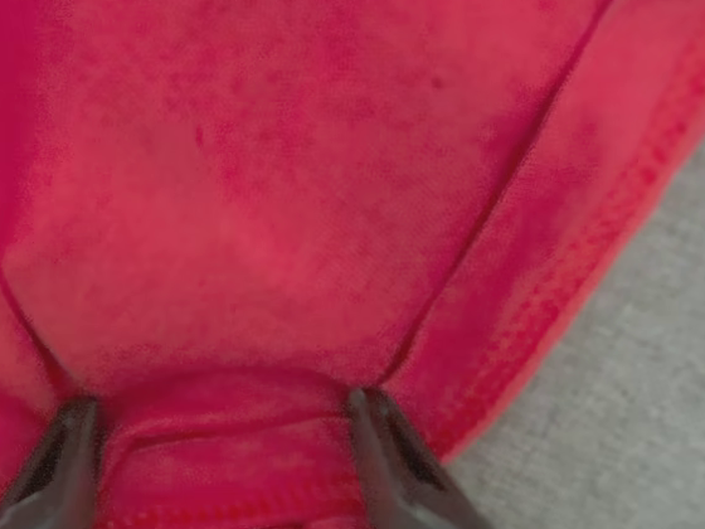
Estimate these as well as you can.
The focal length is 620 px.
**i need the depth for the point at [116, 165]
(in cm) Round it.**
9

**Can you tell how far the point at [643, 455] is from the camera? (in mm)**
117

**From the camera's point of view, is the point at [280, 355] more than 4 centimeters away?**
yes

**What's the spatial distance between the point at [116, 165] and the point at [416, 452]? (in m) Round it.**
0.06

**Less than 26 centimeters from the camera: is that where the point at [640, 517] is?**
yes

